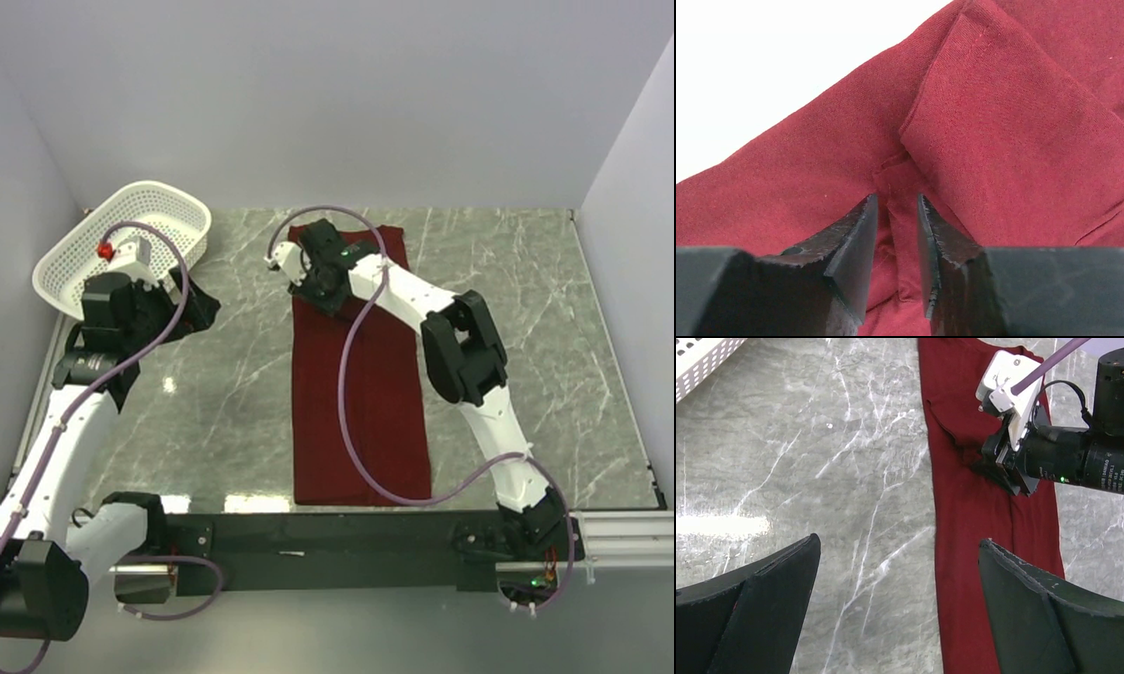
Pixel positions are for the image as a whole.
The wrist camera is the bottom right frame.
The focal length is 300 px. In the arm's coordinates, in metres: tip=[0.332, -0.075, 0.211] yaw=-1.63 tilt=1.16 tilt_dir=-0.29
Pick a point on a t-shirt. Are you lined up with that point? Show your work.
T-shirt: at (970, 530)
Where the gripper would land if it went straight down: (821, 560)
Error right in the picture ≈ 0.200 m
Error up in the picture ≈ 0.049 m
Picture right, in the arm's axes = (cos(yaw), sin(yaw)) = (cos(-1.63), sin(-1.63)) = (-0.059, -0.998)
Picture up, in the arm's axes = (-sin(yaw), cos(yaw)) = (0.998, -0.059)
Move = error right × picture right + error up × picture up = 0.200 × (-0.059, -0.998) + 0.049 × (0.998, -0.059) = (0.037, -0.202) m
Target = tip + move = (0.332, -0.075) + (0.037, -0.202) = (0.369, -0.277) m
Length of the move = √(0.037² + (-0.202)²) = 0.205 m
Lined up (within 0.02 m)? 0.205 ≥ 0.02, so no
